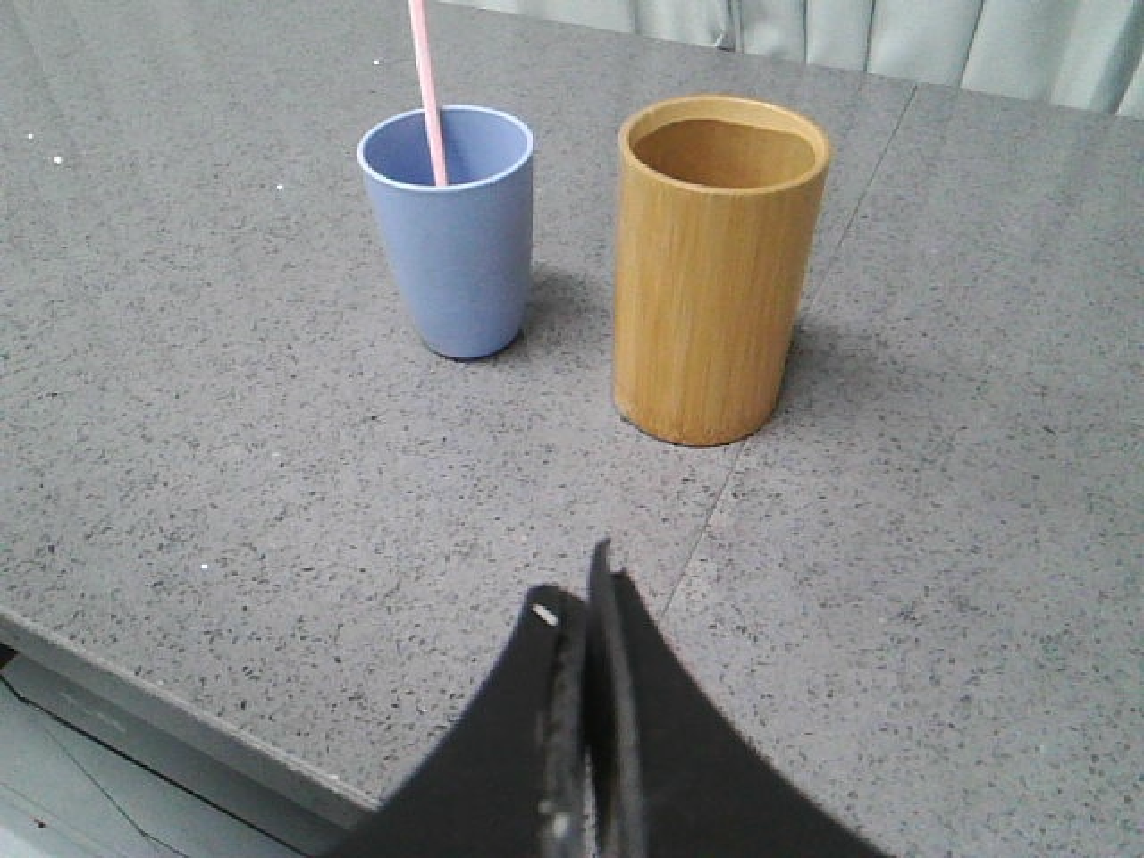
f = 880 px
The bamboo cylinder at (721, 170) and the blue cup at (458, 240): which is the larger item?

the bamboo cylinder

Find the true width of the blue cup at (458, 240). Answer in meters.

0.068 metres

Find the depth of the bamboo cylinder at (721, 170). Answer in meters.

0.385 metres

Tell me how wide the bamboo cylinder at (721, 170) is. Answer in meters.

0.076 metres

